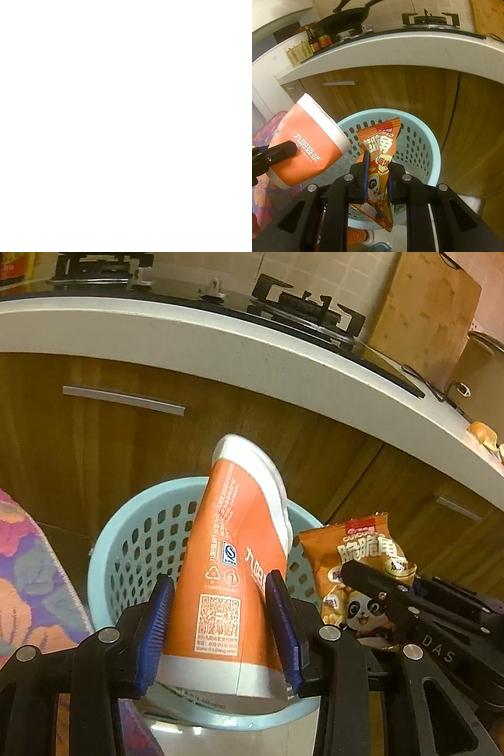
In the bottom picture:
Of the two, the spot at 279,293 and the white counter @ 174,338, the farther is the spot at 279,293.
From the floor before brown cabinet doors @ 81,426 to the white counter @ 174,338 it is 16.8 cm.
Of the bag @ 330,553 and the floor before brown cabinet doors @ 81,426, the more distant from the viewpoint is the floor before brown cabinet doors.
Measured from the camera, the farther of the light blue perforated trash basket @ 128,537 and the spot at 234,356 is the light blue perforated trash basket @ 128,537.
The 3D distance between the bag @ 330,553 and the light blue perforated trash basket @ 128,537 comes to 19.1 cm.
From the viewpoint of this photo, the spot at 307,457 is 32.8 cm away.
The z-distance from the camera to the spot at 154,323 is 20.2 cm.
